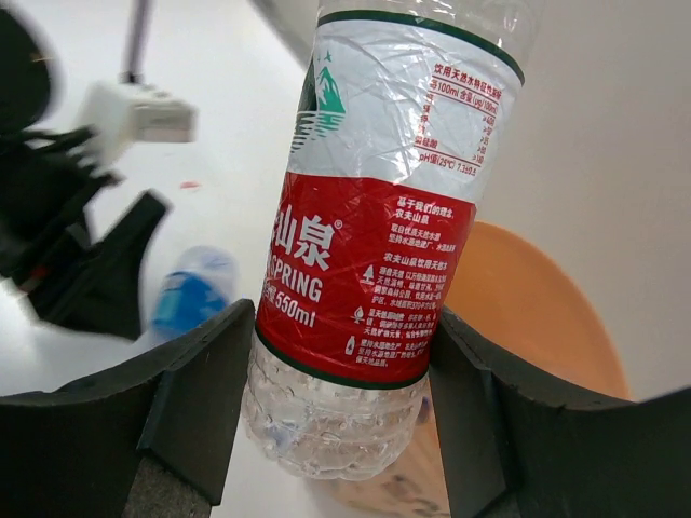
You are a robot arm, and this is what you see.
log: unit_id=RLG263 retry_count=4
- What is the direct line distance between the spot at pixel x=451, y=391 and the red label seen at x=362, y=270 (inches)?
- about 1.5 inches
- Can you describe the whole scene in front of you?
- My two black gripper fingers are at the bottom of the view, with a clear plastic bottle with a red and white label between them. Behind it is a pale surface with a rounded orange object on the right. On the left, out of focus, are a black mechanical-looking device, a white block-shaped part and a clear item with a blue band.
- Say how far the spot at pixel x=475, y=304 is from the spot at pixel x=297, y=179. I need it in inches.
- about 14.4 inches
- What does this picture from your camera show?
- It shows a labelled plastic water bottle up close between two black gripper fingers, with a pale surface and blurry objects behind it.
- Can you tell how far the spot at pixel x=624, y=486 is from the camera (inches)?
- about 1.7 inches
- distance from camera to the red label seen at x=362, y=270 (inches)?
- about 4.2 inches
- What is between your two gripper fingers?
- A clear plastic bottle
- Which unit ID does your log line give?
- The unit ID in the log line is RLG263.
